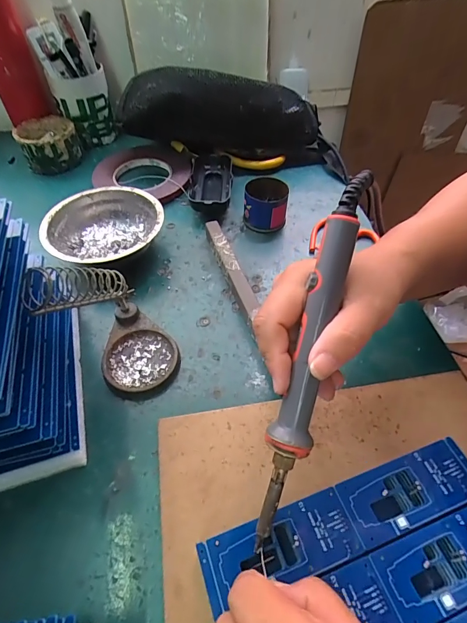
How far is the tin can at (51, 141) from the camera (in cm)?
51.4
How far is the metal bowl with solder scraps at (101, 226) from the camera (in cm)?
40.3
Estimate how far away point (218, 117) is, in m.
0.450
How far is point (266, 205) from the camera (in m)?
0.411
